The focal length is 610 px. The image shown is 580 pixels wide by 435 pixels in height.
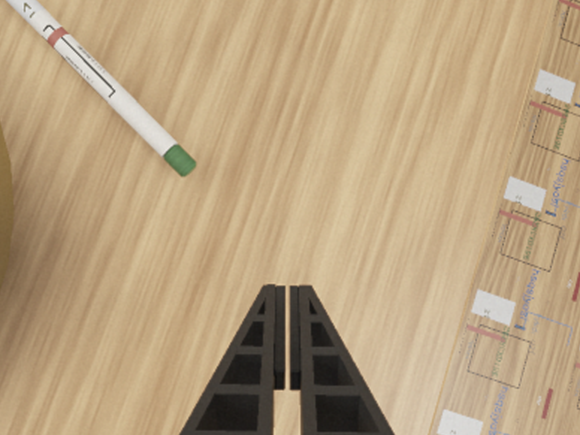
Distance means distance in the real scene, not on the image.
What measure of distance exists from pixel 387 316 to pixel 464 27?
0.137 meters

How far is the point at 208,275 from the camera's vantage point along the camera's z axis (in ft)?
0.834

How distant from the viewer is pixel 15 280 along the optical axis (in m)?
0.241

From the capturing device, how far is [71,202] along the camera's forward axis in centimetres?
24.7

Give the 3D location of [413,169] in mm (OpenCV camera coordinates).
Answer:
(55, -21, 274)

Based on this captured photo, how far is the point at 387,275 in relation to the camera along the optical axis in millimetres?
268

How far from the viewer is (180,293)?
252 millimetres

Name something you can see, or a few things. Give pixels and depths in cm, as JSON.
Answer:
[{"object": "pen", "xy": [90, 69], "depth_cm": 24.4}]

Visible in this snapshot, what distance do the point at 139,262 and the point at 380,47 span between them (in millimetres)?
143

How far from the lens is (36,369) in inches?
9.42

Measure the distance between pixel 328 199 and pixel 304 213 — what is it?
0.012 m

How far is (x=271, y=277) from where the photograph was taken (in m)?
0.259

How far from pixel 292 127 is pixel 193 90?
0.045 metres

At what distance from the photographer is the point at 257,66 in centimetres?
26.6

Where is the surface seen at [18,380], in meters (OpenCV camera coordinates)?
(-0.106, 0.064, 0.238)
